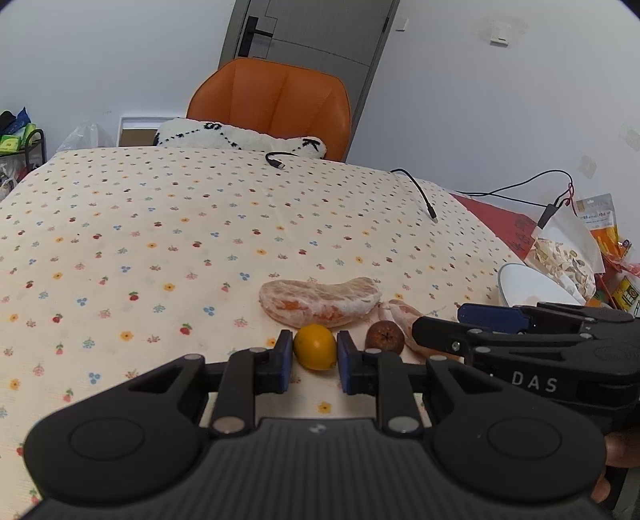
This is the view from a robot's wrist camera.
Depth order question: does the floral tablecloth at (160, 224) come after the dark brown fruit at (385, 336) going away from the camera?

Yep

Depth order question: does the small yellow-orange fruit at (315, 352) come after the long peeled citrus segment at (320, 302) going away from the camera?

Nope

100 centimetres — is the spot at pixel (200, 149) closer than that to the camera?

Yep

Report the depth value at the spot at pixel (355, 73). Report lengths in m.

Roughly 1.472 metres from the viewpoint.

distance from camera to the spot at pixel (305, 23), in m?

About 1.182 metres from the camera.

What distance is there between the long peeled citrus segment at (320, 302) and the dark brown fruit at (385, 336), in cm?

Best guess: 4.4 centimetres.

